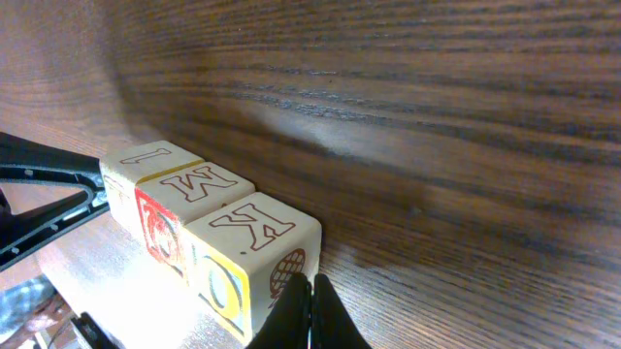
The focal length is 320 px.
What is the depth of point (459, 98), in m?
0.065
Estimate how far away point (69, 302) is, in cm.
57.1
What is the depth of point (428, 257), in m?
0.081
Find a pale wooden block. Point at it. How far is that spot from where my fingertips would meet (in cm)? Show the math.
Where the fingertips would meet: at (307, 288), depth ≈ 9.5 cm
Pale wooden block: at (253, 242), depth ≈ 8.8 cm
Ahead = object depth − fingertip depth = 8.8 − 9.5 = -0.7 cm
Right of the fingertips ≈ -1.5 cm
Down from the fingertips ≈ -1.5 cm
Total distance = √(ahead² + right² + down²) = √((-0.7)² + (-1.5)² + (-1.5)²) = 2.2 cm
